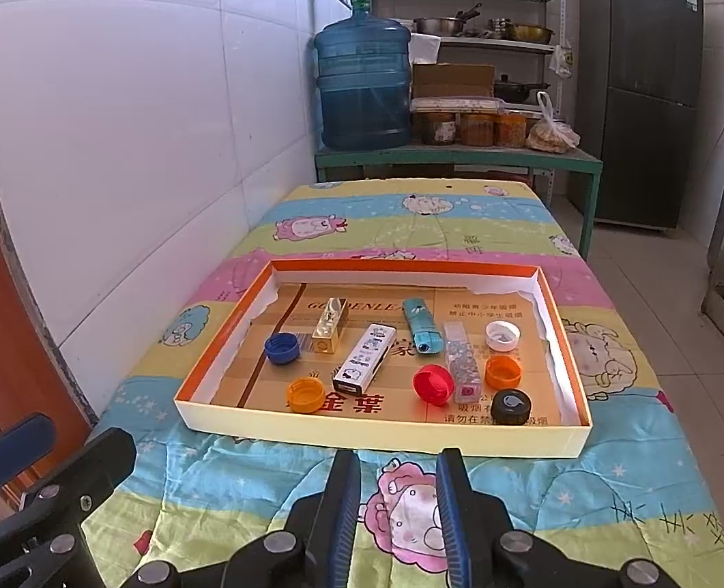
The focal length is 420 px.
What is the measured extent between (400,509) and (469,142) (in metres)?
1.110

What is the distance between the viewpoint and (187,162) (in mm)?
499

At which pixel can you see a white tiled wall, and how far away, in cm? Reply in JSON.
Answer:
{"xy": [134, 116], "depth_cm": 37.8}

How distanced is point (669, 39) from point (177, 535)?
2.479 m

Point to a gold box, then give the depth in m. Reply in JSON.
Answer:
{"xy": [330, 327], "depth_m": 0.371}

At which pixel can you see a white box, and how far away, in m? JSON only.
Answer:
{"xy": [364, 357], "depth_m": 0.342}

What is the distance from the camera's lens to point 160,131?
1.422 feet

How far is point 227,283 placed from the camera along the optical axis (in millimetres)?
512

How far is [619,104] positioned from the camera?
1637mm

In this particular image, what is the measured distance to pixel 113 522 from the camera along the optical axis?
0.228 metres

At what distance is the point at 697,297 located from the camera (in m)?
1.349

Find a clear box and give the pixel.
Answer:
(460, 355)

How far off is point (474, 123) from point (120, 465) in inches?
47.35

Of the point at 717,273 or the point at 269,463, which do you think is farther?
the point at 717,273

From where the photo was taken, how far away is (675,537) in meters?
0.177

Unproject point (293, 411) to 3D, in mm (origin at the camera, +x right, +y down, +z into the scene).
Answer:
(-54, 90, 313)

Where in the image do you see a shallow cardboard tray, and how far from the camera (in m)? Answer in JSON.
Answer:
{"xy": [379, 427], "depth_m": 0.259}

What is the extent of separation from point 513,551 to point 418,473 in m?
0.201

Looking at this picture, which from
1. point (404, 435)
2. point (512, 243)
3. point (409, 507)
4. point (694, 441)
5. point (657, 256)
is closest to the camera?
point (409, 507)

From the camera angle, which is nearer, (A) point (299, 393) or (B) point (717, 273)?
(A) point (299, 393)

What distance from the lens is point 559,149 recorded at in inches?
41.73

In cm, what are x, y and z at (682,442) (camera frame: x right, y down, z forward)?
(24.9, 10.8, 24.2)

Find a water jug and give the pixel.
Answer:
(362, 82)
